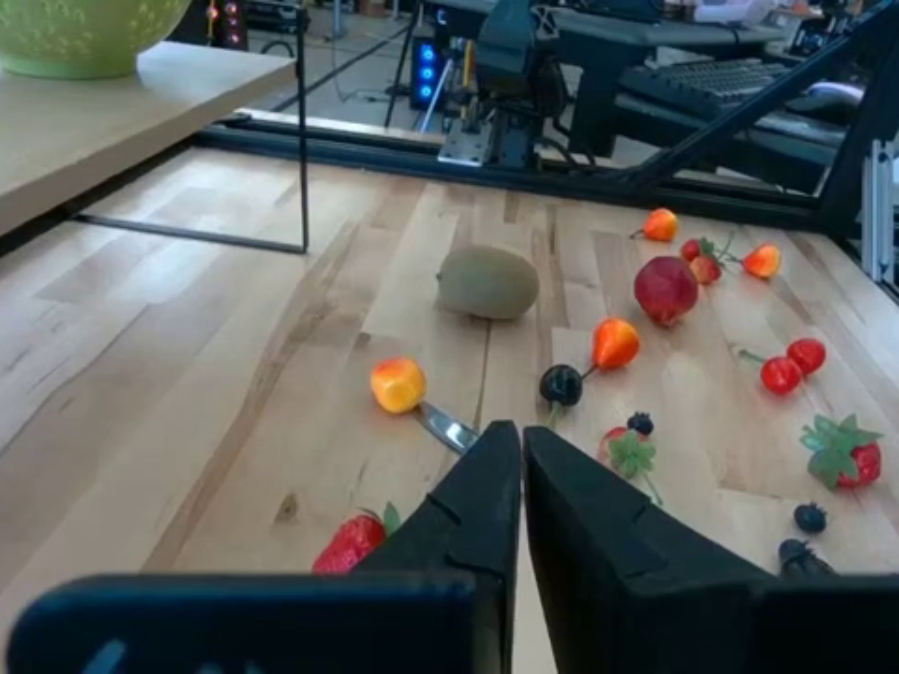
Question: Placing cropped thumbnails of the strawberry @ <845, 459> and the red apple-like ball @ <667, 283> side by side in their original left-to-right order, which would be at the right end, the strawberry @ <845, 459> or the red apple-like ball @ <667, 283>?
A) the strawberry B) the red apple-like ball
Answer: A) the strawberry

Question: Were this image turned on its side counterclockwise, would the red apple-like ball @ <667, 283> be shown below or above the strawberry @ <845, 459>?
A) below B) above
Answer: A) below

